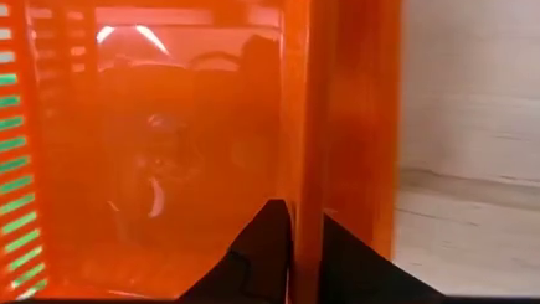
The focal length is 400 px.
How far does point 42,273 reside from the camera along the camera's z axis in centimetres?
21.3

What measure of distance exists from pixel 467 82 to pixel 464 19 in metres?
0.02

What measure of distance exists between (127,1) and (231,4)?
50 millimetres

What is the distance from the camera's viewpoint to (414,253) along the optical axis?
18.5 cm

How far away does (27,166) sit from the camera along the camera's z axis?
20.1 cm

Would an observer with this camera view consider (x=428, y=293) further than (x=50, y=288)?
No

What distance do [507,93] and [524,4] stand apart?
0.106ft

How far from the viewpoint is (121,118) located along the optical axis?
0.636 feet

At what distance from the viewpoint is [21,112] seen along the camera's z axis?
0.641 feet

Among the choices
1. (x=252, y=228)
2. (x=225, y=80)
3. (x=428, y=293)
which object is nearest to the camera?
(x=428, y=293)

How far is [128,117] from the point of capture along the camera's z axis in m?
0.19

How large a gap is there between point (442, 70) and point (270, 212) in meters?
0.11

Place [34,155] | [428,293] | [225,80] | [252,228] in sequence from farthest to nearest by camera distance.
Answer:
1. [34,155]
2. [225,80]
3. [252,228]
4. [428,293]

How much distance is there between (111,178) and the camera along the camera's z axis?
20.3 cm

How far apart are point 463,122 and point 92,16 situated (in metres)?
0.17

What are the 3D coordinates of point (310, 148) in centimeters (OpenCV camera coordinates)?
(0.9, -0.1, 8.6)

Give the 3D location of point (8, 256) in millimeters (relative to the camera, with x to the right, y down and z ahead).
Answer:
(-130, 52, 193)

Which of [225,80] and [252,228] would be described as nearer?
[252,228]

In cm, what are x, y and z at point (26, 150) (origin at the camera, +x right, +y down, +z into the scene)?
(-12.5, -0.1, 20.0)

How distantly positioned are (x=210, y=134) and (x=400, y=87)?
0.09 m

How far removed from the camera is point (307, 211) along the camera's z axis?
8.4 cm

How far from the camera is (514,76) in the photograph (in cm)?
15.3

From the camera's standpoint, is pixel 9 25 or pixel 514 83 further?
pixel 9 25
